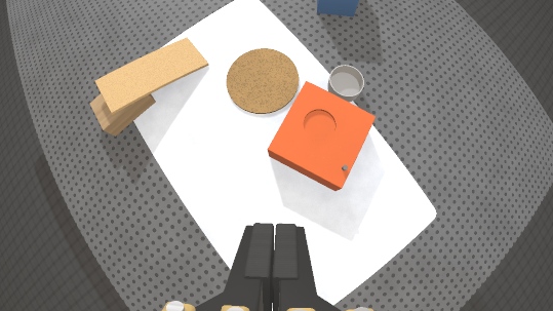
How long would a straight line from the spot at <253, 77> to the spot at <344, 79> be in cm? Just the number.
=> 12.8
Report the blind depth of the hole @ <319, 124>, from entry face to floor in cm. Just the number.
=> 0.4
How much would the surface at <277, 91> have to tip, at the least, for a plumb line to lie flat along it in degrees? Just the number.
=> 90
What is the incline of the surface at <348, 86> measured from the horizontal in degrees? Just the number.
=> 0
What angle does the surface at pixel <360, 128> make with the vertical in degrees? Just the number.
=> 90
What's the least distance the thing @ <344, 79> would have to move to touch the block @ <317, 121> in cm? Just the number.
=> 1.3
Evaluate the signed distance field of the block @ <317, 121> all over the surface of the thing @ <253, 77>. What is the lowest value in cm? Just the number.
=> 1.0
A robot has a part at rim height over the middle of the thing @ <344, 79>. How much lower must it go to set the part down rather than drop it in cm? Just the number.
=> 1.9
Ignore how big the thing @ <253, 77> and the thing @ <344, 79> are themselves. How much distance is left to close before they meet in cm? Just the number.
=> 4.1
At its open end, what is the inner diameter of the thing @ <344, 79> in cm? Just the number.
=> 4.5
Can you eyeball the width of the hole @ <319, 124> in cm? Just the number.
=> 4.0
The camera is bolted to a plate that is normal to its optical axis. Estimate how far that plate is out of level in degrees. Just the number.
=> 11
